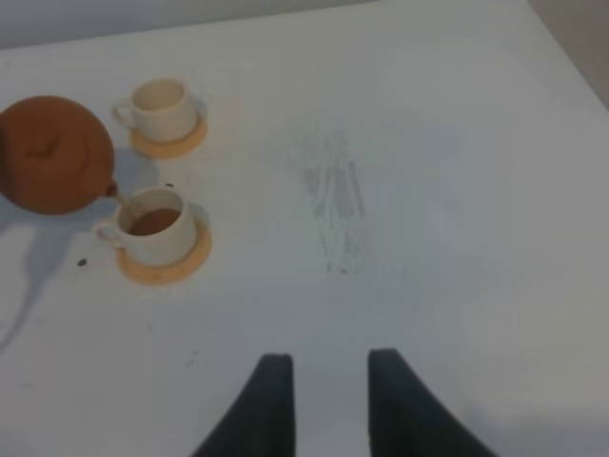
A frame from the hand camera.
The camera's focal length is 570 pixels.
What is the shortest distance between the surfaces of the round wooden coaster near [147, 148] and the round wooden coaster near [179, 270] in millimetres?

94 millimeters

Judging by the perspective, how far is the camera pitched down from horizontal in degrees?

48 deg

